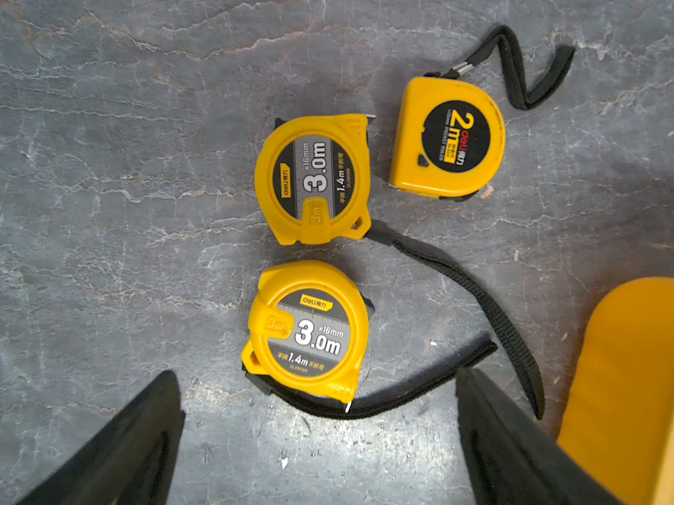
### How much further along its pointing direction must the tool tip go to reach the level of the tape measure at <308, 322>?
The gripper's remaining advance to be level with the tape measure at <308, 322> is 2.2 inches.

